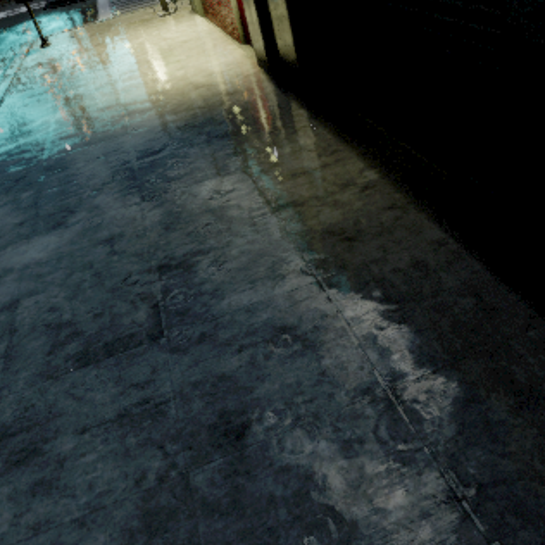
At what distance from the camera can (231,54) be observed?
10.9m

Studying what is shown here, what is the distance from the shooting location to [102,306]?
474cm

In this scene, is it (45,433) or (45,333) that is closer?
(45,433)

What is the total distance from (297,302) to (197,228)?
172 centimetres

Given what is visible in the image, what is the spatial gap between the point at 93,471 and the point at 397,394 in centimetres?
184

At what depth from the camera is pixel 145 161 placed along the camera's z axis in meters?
7.22

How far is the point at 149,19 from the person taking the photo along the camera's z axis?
657 inches

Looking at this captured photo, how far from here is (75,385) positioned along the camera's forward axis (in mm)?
4011

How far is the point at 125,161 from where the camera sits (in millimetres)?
7391

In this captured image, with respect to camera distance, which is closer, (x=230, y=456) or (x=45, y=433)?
(x=230, y=456)

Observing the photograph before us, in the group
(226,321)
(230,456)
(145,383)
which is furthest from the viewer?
(226,321)

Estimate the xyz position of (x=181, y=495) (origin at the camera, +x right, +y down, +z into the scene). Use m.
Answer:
(-0.48, 1.21, 3.07)

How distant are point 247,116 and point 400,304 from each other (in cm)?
474

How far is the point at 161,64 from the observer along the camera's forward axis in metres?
11.5

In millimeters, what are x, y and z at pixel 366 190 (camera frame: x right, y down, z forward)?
(919, -798, 5276)

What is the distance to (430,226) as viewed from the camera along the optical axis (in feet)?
14.9

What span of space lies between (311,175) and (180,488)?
3621 mm

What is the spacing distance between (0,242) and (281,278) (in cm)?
356

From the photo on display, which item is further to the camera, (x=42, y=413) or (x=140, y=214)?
(x=140, y=214)

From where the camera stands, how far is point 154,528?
2956 millimetres

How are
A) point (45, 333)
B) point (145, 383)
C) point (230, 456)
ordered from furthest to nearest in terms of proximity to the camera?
point (45, 333) > point (145, 383) > point (230, 456)

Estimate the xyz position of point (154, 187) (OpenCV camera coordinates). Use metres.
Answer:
(-1.37, -1.00, 6.49)

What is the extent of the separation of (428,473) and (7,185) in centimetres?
689
